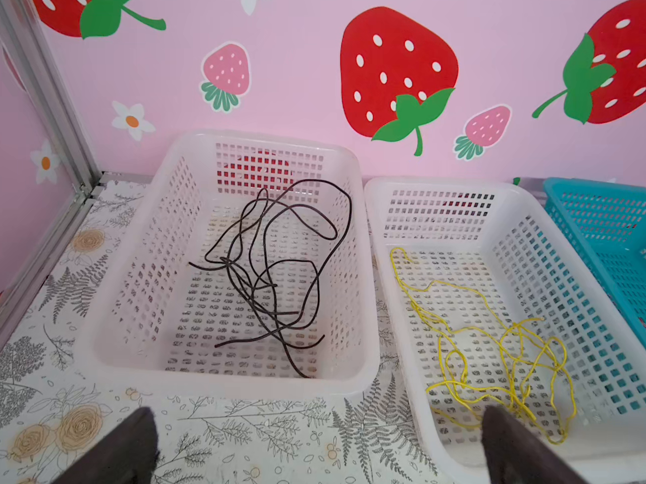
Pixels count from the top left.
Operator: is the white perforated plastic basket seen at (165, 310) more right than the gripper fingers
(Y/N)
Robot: N.
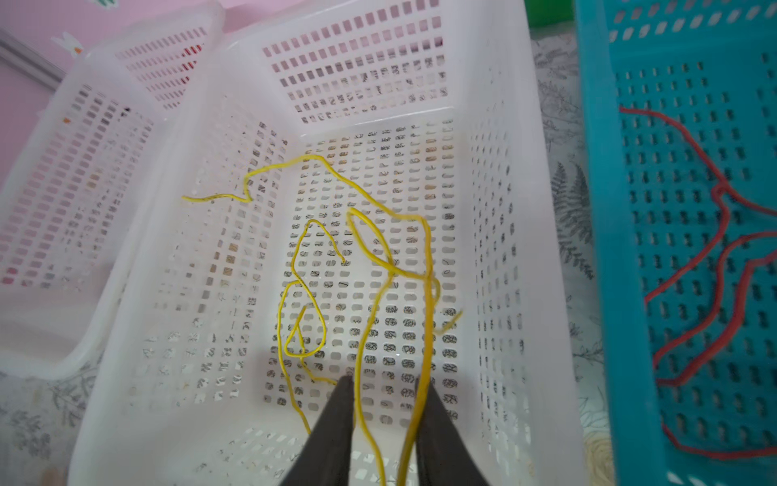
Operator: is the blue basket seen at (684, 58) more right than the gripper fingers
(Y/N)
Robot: Y.
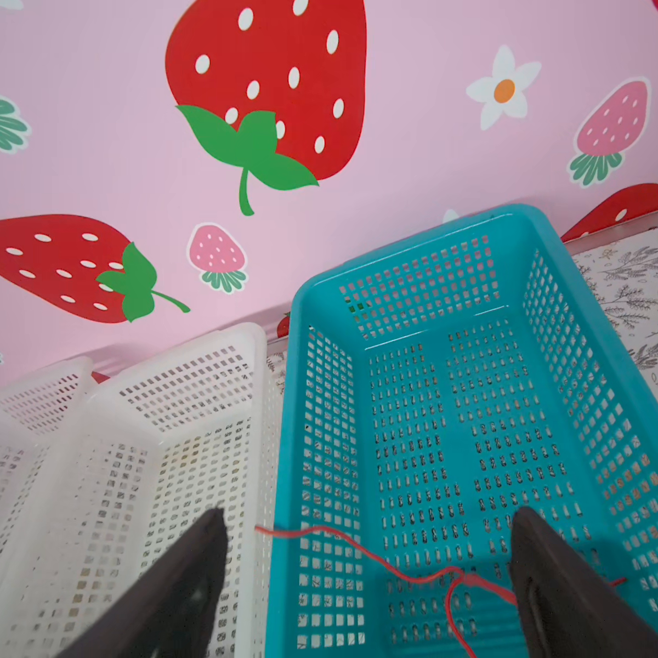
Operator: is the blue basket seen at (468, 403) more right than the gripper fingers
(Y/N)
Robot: Y.
